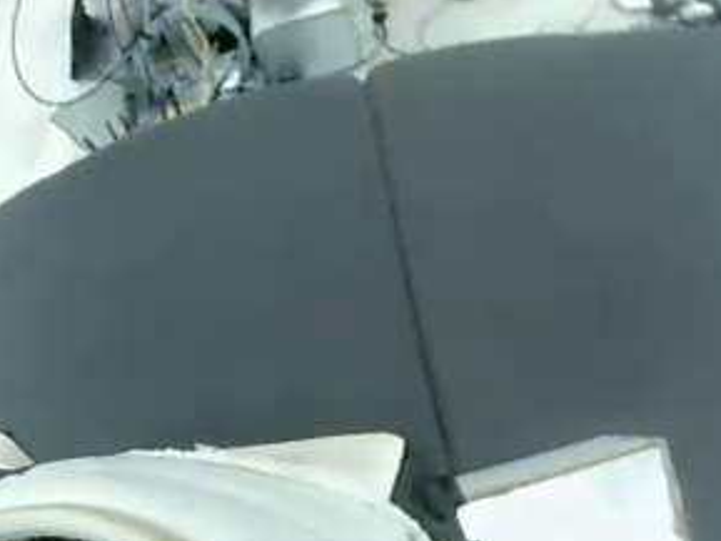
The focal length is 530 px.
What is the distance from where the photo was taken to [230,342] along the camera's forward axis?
39.3cm

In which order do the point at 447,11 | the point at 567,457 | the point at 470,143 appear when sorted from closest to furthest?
1. the point at 567,457
2. the point at 470,143
3. the point at 447,11

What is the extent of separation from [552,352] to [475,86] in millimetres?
236

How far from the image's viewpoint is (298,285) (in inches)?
15.62

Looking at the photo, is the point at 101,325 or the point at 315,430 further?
the point at 101,325

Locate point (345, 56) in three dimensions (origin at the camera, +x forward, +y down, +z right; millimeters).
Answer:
(1188, -513, -57)

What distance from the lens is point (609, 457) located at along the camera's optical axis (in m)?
0.23

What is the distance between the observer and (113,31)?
1146mm

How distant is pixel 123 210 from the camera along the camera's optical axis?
44.9 centimetres

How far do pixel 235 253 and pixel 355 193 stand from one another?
0.10 m

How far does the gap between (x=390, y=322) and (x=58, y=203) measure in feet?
1.19

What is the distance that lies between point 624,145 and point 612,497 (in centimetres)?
29.4

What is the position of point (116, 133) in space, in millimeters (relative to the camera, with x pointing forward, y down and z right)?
(1228, -377, -634)

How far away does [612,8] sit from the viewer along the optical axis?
4.425 ft

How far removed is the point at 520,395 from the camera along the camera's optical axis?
34.7cm

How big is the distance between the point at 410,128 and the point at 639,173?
0.19 meters

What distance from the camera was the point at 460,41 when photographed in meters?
1.36

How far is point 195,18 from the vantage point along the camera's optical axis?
112.0 cm

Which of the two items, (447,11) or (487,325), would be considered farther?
(447,11)

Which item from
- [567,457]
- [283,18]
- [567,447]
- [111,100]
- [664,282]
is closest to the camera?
[567,457]

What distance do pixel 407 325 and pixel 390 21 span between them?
4.235 feet

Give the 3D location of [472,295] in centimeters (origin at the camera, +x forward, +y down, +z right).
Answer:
(37.3, 1.7, 8.0)

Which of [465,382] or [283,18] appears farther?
[283,18]
